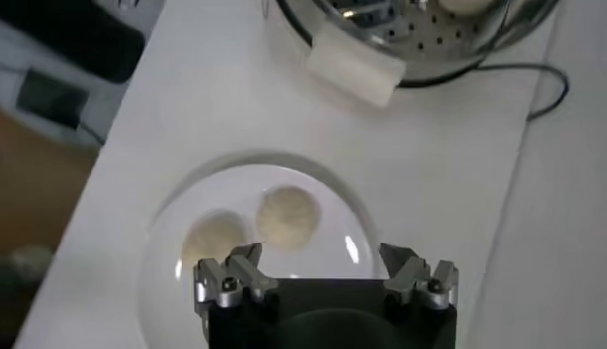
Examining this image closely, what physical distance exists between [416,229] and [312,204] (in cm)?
16.2

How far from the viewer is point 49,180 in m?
0.954

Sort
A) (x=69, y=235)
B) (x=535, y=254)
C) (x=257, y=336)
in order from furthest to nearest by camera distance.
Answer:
(x=535, y=254) → (x=69, y=235) → (x=257, y=336)

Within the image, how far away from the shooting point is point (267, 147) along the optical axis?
427 mm

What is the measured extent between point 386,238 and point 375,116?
17.8 centimetres

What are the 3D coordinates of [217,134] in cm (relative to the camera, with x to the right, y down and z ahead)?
(-12.0, -5.6, 41.8)

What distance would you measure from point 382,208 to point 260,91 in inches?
9.40

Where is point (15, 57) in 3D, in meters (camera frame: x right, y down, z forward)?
(-0.793, -0.322, 0.841)

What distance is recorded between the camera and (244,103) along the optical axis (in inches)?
16.76

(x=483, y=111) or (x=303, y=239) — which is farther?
(x=483, y=111)

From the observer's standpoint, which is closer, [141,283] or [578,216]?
[141,283]

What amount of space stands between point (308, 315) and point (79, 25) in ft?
3.323

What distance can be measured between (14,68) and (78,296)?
81.5 cm

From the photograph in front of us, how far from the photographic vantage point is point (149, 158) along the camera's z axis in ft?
1.325

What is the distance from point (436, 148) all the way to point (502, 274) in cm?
21.6

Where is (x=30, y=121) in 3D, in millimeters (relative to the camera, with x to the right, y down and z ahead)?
(-758, -148, 845)

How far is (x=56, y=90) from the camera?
0.853 meters

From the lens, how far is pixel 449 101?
0.473 meters

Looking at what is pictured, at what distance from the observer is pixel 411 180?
0.456 metres

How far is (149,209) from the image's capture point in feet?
1.312

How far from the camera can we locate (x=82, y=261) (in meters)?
0.385

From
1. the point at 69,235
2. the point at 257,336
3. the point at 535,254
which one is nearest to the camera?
the point at 257,336

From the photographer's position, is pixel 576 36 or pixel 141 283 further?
pixel 576 36
